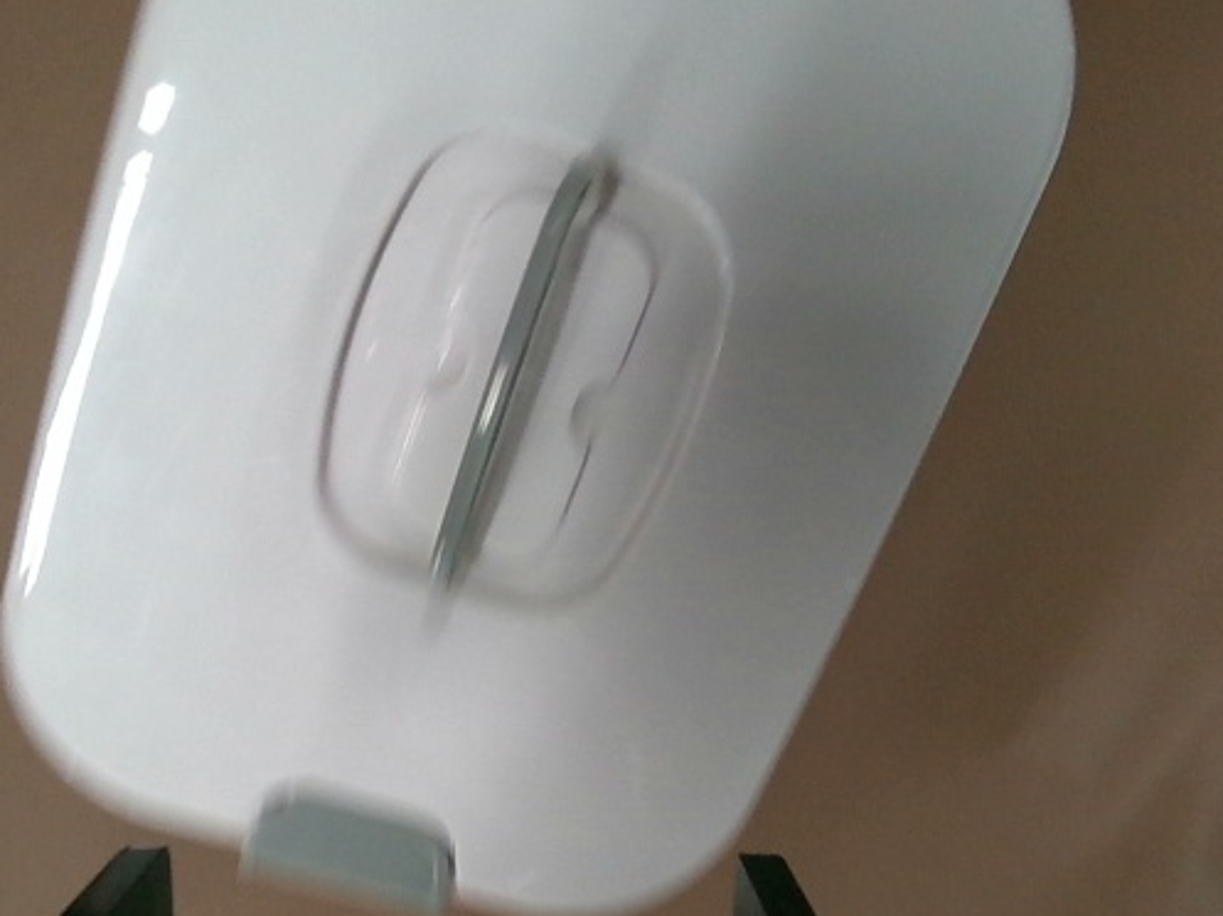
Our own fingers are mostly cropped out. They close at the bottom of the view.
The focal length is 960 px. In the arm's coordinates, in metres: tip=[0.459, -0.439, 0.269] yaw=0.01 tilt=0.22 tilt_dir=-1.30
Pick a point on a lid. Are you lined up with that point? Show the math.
Lid: pixel (535, 385)
Where the gripper would land: (457, 603)
Offset right in the picture ≈ 0.025 m
Offset up in the picture ≈ 0.062 m
Picture right, in the arm's axes = (cos(yaw), sin(yaw)) = (cos(0.01), sin(0.01)) = (1.000, 0.010)
Picture up, in the arm's axes = (-sin(yaw), cos(yaw)) = (-0.010, 1.000)
Move = offset right * picture right + offset up * picture up = 0.025 * (1.000, 0.010) + 0.062 * (-0.010, 1.000) = (0.024, 0.062) m
New position = tip + move = (0.459, -0.439) + (0.024, 0.062) = (0.483, -0.377) m
Distance to move = sqrt(0.024^2 + 0.062^2) = 0.066 m
Lined up (within 0.02 m)? 0.066 >= 0.02, so no
